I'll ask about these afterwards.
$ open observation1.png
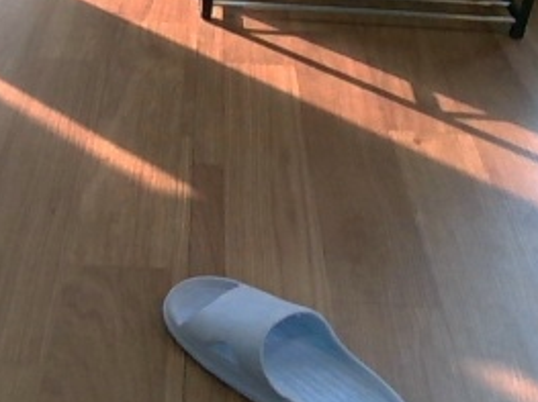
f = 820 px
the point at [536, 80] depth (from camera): 1184 mm
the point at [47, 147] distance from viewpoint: 921 mm
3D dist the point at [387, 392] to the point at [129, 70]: 581 mm
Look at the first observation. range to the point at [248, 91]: 1071 mm
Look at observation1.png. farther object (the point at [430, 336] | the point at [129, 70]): the point at [129, 70]
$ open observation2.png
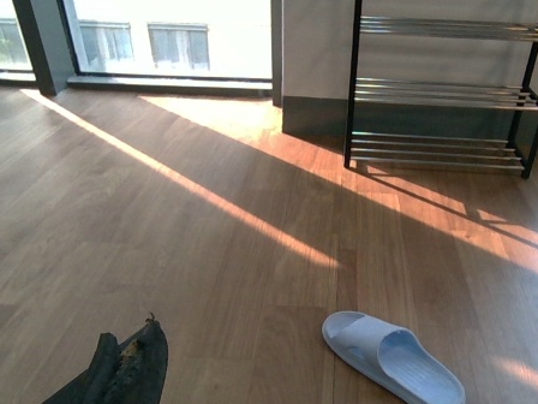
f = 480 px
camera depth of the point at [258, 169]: 1268 mm
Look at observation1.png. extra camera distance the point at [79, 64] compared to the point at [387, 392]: 382 mm
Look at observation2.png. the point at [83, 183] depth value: 1226 mm
